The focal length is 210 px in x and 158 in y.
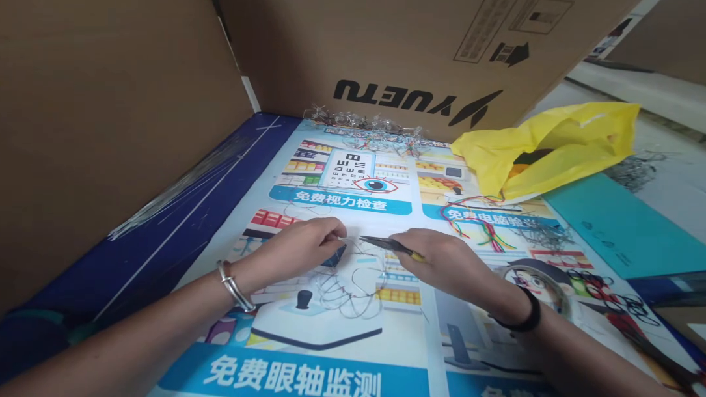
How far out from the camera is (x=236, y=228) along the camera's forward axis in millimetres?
308

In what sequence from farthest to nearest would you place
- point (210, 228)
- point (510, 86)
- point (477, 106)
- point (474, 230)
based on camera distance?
1. point (477, 106)
2. point (510, 86)
3. point (474, 230)
4. point (210, 228)

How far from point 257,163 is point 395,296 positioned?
38.5 cm

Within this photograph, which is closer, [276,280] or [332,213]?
[276,280]

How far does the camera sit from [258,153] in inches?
17.34

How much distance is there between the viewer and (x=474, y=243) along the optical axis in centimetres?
33.0

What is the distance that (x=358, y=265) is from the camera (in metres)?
0.287

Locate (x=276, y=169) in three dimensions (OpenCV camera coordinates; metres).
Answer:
(-0.152, -0.079, 0.404)

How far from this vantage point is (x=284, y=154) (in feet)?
1.448

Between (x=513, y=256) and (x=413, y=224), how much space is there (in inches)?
6.24

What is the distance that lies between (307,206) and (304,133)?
0.942 feet

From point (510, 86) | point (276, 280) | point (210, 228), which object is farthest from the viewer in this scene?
point (510, 86)

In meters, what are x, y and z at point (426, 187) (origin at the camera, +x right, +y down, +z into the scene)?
(0.147, -0.031, 0.410)

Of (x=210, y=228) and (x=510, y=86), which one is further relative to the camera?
(x=510, y=86)

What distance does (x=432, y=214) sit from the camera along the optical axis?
0.362 m

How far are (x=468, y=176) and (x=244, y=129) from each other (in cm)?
55.0

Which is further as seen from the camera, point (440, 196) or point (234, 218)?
point (440, 196)

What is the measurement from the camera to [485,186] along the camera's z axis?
40.0 centimetres

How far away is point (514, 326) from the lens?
192mm

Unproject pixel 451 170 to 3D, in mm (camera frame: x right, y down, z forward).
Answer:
(222, -84, 458)

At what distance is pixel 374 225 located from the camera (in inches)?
13.08

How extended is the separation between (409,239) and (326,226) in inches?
3.81

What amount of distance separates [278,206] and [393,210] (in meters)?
0.194
